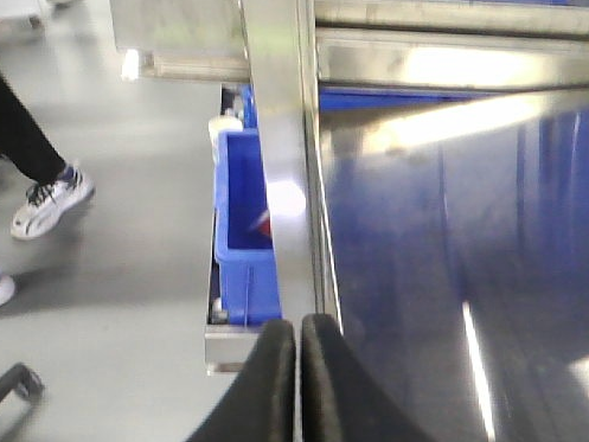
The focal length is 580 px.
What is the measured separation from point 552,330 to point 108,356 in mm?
1199

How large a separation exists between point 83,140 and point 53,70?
0.683 metres

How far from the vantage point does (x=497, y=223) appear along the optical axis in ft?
1.490

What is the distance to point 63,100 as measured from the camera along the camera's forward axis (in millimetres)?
2413

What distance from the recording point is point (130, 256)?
1653 millimetres

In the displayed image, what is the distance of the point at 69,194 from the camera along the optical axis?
190.3cm

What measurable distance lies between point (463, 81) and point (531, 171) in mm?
137

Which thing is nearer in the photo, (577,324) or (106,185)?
(577,324)

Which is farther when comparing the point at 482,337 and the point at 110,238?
the point at 110,238

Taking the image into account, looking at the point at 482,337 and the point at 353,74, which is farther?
the point at 353,74

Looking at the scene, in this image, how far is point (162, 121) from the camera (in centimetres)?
223.0

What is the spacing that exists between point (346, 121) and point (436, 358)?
28.1 centimetres

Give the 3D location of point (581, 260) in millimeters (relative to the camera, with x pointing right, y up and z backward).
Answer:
(203, -28, -419)

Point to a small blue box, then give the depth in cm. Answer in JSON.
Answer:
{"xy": [244, 206], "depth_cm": 109.7}

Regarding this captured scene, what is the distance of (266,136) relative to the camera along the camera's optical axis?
616mm

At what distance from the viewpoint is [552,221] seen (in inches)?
17.75

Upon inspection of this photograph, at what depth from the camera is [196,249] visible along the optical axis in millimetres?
1658

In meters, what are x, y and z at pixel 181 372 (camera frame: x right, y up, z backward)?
(-0.254, -0.343, -1.333)
